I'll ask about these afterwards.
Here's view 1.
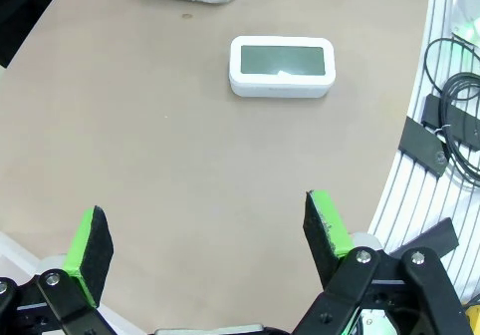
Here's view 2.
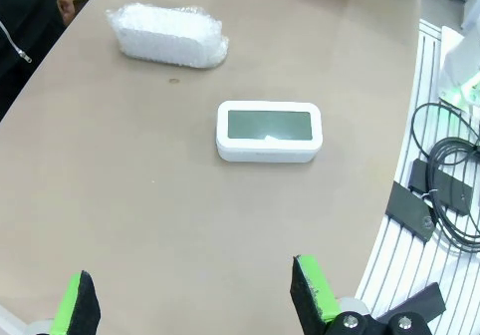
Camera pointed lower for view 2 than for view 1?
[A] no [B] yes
A
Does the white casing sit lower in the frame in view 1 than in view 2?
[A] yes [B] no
B
